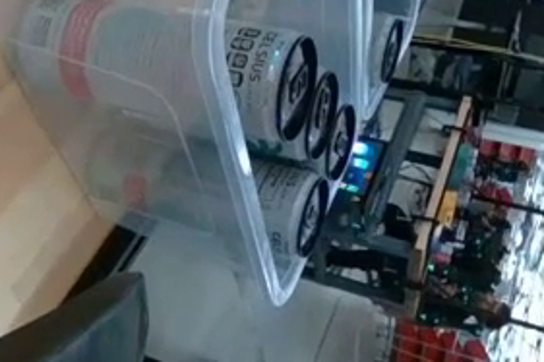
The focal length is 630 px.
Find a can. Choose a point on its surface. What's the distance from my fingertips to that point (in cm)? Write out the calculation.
Where the fingertips would meet: pixel (341, 301), depth ≈ 10.9 cm
Can: pixel (270, 53), depth ≈ 29.5 cm
Ahead = object depth − fingertip depth = 29.5 − 10.9 = 18.6 cm
Right of the fingertips ≈ -1.5 cm
Down from the fingertips ≈ -8.4 cm
Straight-line distance = √(ahead² + right² + down²) = √(18.6² + (-1.5)² + (-8.4)²) = 20.5 cm
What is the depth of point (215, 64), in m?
0.26
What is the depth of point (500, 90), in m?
3.63
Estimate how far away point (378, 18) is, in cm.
50.5
